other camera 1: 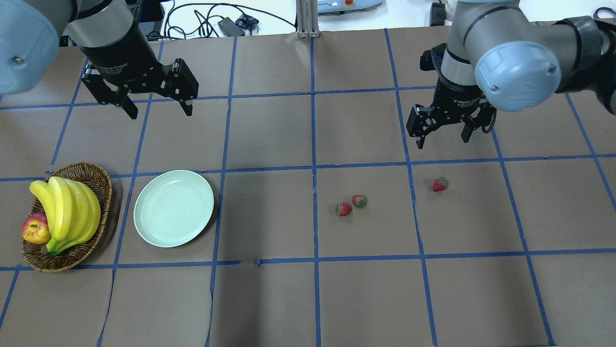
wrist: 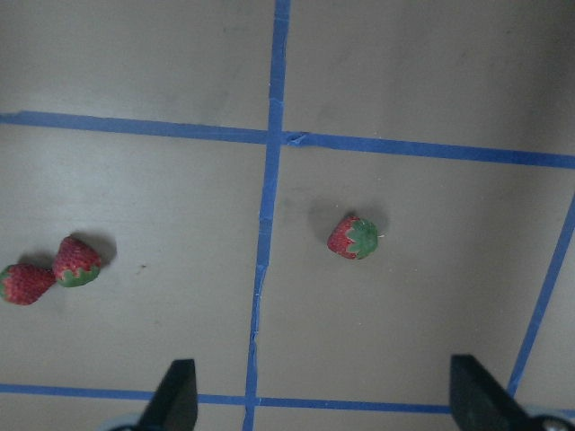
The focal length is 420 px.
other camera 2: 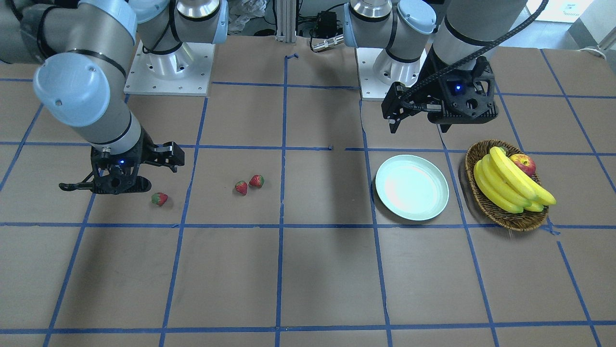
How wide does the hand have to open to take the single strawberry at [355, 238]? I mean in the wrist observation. ~3.3 centimetres
